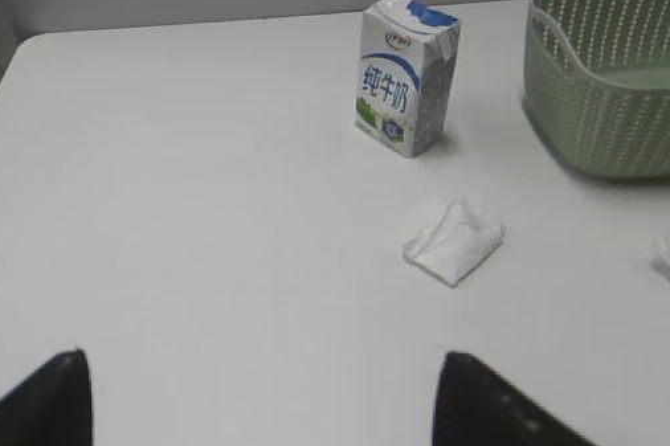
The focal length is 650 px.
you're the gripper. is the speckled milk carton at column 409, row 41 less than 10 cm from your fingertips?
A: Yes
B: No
B
